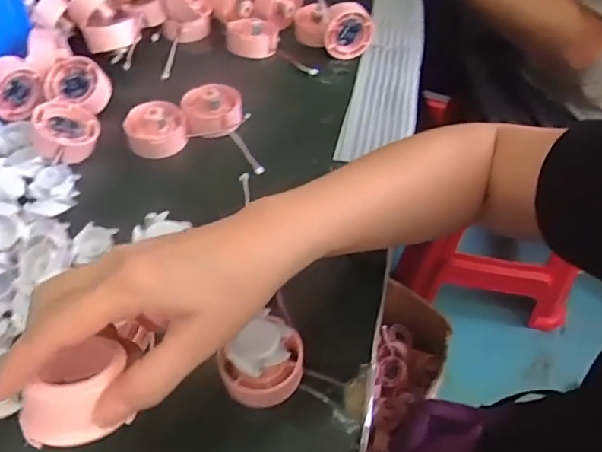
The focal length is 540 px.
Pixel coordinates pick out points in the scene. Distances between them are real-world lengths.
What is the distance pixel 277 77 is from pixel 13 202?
0.277m

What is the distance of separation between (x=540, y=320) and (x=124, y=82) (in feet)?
3.315

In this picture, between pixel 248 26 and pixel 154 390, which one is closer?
pixel 154 390

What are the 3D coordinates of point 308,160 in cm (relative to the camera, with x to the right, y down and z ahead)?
(0.7, -5.9, 49.2)

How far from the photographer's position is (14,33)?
520 millimetres

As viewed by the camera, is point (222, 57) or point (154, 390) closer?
point (154, 390)

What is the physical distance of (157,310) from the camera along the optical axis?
0.246 meters

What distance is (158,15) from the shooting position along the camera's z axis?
1.932 feet

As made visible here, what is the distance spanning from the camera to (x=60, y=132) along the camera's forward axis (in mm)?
466

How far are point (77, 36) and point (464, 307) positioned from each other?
98.6 centimetres

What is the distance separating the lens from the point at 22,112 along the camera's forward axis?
1.700 feet

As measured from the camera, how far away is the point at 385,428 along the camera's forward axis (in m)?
0.904

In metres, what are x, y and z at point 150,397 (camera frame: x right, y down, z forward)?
(-0.069, 0.078, 0.247)

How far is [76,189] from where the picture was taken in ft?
1.507

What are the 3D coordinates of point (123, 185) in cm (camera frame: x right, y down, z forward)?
(-15.1, -3.5, 45.8)

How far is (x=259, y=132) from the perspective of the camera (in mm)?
503

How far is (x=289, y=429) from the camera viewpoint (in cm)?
34.1

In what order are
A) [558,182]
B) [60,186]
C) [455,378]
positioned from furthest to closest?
[455,378], [60,186], [558,182]

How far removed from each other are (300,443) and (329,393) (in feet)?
0.124

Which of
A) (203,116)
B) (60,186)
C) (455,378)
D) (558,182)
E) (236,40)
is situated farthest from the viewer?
(455,378)

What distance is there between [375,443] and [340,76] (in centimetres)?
63.7

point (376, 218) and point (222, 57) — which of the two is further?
point (222, 57)

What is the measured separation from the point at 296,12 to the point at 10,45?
0.295 metres
